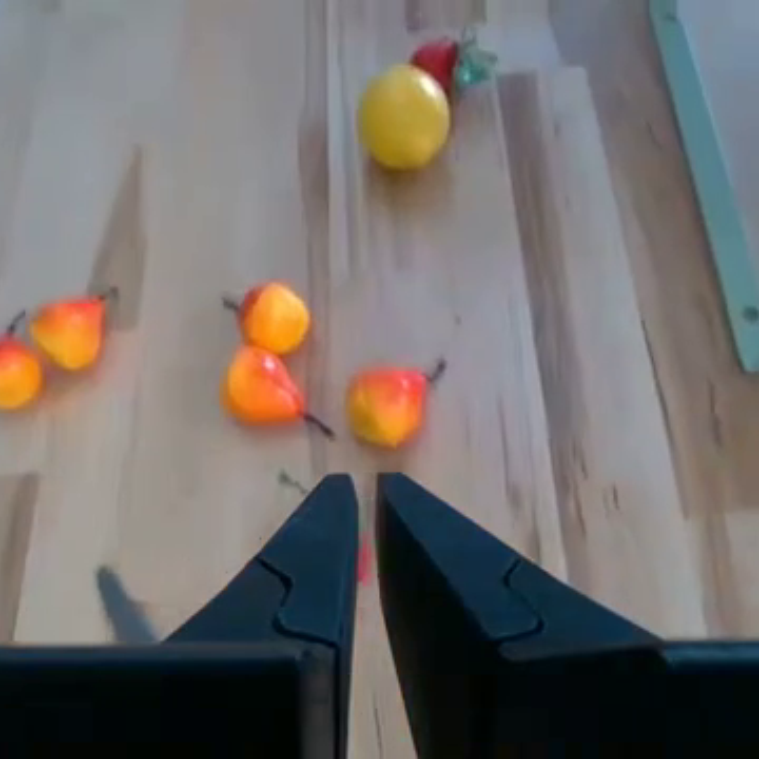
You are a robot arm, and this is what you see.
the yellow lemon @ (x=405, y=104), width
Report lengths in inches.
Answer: I'd put it at 1.6 in.
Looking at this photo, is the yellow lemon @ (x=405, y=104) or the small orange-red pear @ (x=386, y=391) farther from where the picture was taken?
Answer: It would be the yellow lemon.
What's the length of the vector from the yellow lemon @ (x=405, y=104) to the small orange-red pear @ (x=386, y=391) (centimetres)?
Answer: Around 13.8 cm.
